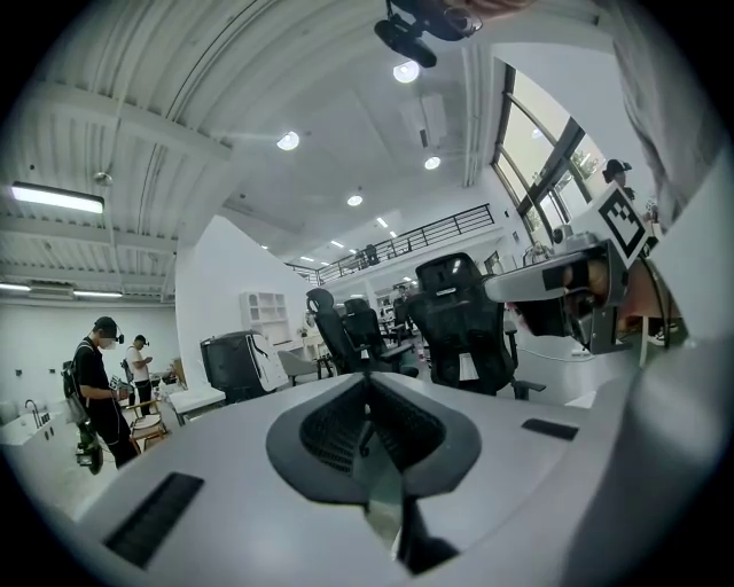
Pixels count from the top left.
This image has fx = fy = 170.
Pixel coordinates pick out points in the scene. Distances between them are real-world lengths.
Input: Give an estimate of the distance between point (343,147) and point (368,159).
Output: Close to 0.89 m.
Input: farther from camera: point (343,147) than point (321,265)? (Y/N)
Output: N
Input: How far is point (290,251) beyond point (501,201) as seen from the camera?
Output: Approximately 3.04 m.
Input: distance from point (321,265) to point (501,201)?
Output: Just about 7.30 m.
Input: Tell me if point (368,159) is nearer to the camera than 10 m. (Y/N)
Output: Y
Input: does point (451,245) sit closer to the lens than point (516,251) does
(Y/N)
Output: N
